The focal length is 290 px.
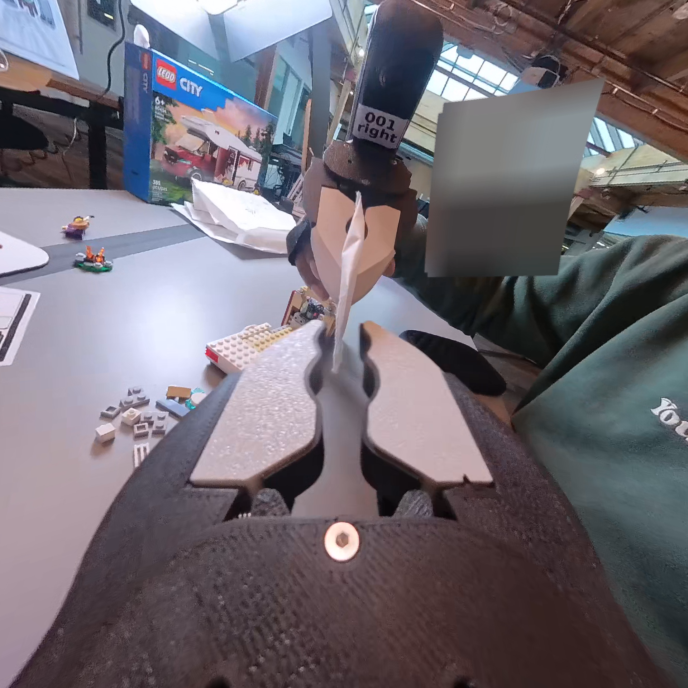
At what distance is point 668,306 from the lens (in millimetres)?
280

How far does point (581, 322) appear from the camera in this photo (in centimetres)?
35.4

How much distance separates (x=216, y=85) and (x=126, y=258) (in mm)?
392

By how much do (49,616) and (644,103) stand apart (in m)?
6.381

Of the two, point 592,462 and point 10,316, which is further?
point 592,462

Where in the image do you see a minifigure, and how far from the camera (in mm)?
(78, 225), 346 mm

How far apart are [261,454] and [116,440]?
0.176 meters

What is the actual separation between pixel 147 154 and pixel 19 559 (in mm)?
598

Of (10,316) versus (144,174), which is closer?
(10,316)

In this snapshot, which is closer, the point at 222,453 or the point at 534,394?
the point at 222,453

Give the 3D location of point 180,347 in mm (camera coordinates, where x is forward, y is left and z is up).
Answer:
(274, 156, -3)

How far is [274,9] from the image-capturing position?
1.751 ft

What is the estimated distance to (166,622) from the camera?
0.134 ft

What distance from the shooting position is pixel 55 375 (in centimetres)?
20.4

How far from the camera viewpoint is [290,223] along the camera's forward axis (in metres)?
0.674

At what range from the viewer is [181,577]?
45mm

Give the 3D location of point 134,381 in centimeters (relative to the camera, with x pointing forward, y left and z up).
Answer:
(22.5, 16.3, -2.9)

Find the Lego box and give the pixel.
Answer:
(193, 137)

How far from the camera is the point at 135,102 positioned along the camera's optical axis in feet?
1.568
